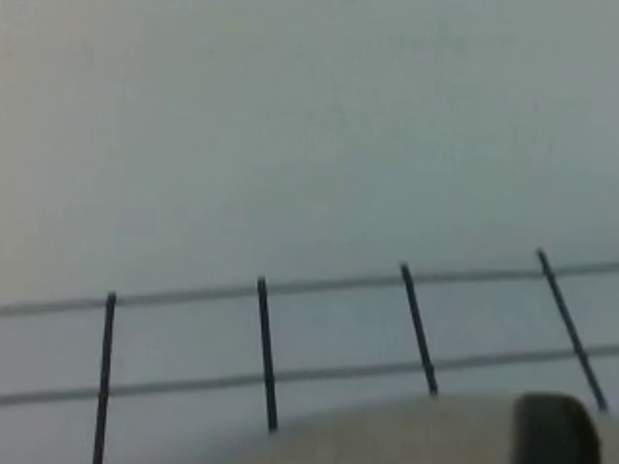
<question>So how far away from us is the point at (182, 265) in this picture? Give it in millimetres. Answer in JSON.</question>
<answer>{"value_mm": 413}</answer>
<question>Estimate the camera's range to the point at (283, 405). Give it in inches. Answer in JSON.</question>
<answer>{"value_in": 13}</answer>
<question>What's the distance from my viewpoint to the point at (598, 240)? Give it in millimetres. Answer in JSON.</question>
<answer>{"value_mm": 420}</answer>
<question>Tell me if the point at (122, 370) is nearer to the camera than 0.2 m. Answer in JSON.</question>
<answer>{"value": false}</answer>
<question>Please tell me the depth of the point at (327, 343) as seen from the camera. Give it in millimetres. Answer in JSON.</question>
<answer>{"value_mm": 367}</answer>
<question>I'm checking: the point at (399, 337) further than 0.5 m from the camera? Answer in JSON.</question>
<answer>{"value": false}</answer>
